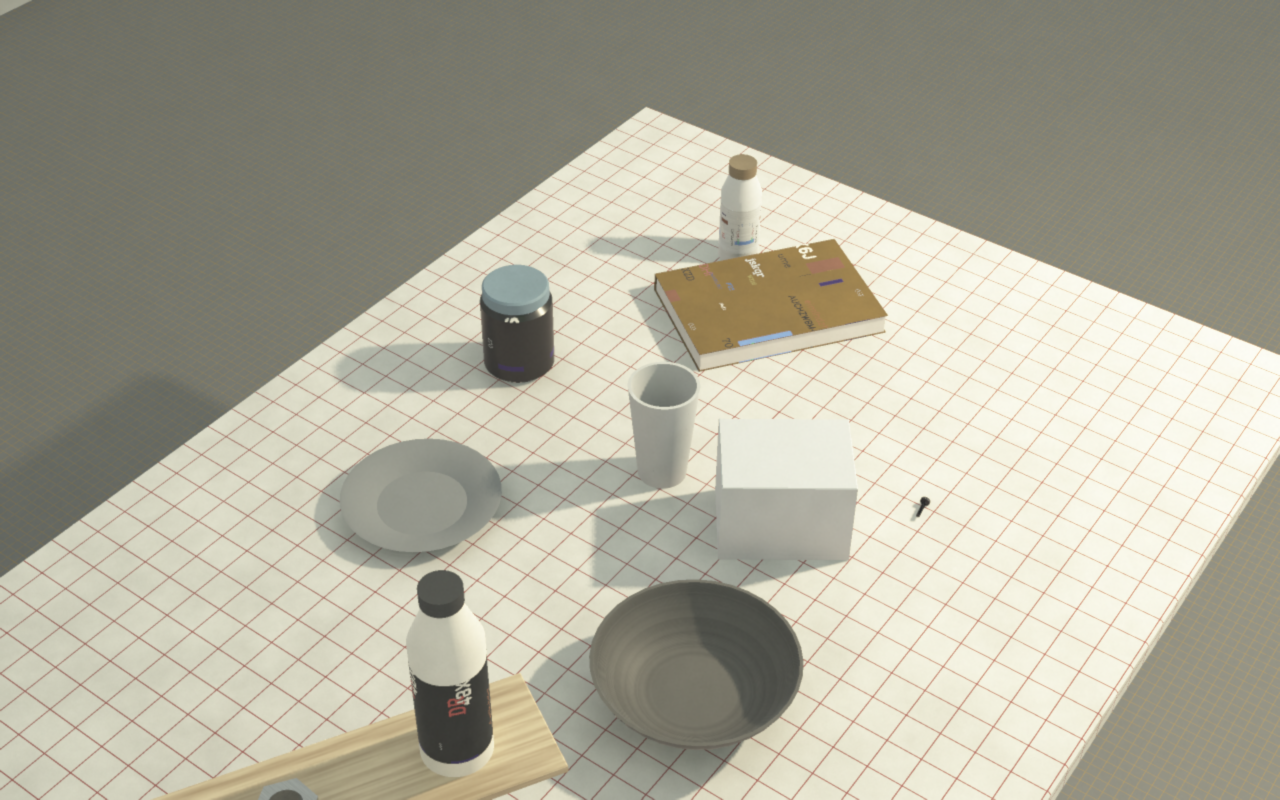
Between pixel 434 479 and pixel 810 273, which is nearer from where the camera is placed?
pixel 434 479

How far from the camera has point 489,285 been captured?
1651 mm

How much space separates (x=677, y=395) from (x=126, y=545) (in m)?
0.518

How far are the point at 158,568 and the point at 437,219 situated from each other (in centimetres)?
160.0

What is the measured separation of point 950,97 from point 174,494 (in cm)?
217.6

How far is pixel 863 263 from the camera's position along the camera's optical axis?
72.91 inches

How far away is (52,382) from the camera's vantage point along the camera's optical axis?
106.02 inches

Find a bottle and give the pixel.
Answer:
(449, 678)

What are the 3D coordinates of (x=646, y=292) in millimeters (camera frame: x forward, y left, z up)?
(1811, -7, 115)

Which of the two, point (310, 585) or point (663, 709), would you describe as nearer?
point (663, 709)

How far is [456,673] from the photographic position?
110.4cm

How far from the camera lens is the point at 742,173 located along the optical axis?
1777 millimetres

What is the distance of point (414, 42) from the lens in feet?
11.494

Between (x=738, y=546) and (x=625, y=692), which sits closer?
(x=625, y=692)

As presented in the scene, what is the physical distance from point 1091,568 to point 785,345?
15.47 inches

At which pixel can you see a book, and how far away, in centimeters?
[768,304], 175.9 centimeters

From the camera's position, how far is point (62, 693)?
1.401m

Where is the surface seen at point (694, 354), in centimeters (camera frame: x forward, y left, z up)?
(172.2, -5.5, 4.6)

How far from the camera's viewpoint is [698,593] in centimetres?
144.2
